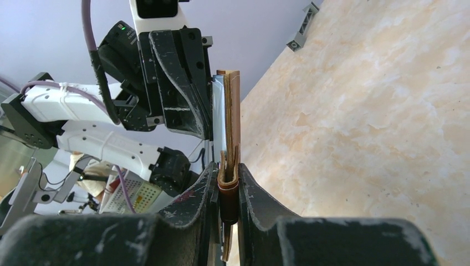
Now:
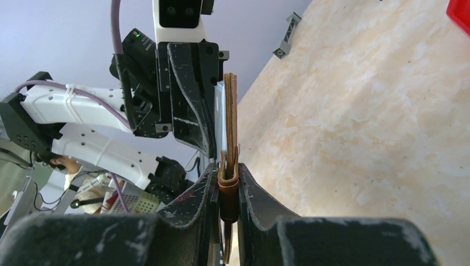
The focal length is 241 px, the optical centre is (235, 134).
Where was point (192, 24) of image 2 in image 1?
moved
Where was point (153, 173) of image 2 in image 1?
[154, 163]
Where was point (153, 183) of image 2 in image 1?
[154, 174]
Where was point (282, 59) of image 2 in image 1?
[296, 52]
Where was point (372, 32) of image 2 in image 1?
[397, 31]
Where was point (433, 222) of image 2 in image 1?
[455, 248]
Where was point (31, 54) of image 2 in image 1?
[37, 32]
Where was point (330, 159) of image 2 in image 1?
[342, 165]
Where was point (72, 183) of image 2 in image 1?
[76, 165]
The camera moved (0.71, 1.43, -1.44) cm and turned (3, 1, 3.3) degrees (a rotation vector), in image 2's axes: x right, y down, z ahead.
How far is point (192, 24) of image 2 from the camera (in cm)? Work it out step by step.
Same point in image 1: it moved, so can't triangulate
Depth ≈ 24.7 cm
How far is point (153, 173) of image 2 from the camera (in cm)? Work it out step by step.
Same point in image 1: (154, 163)
Lens distortion: small
Corrected for the turn = (154, 163) rotated by (-3, -1, -3.3) degrees = (151, 181)
Parallax in y = 181 - 173 = 8 px, too small to triangulate
Depth ≈ 51.4 cm
